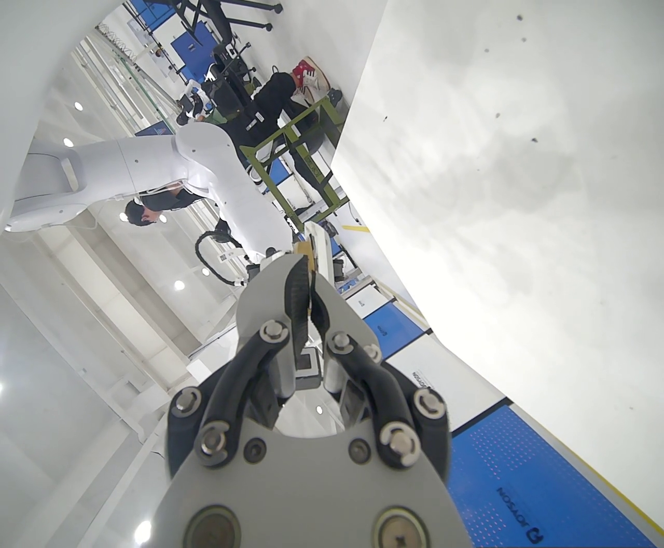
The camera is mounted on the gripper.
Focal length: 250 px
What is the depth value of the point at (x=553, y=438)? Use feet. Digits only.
5.4

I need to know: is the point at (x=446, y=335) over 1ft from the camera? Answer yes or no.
Yes

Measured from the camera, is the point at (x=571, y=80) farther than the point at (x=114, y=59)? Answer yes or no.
No

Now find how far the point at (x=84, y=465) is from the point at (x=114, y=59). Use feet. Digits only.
22.3

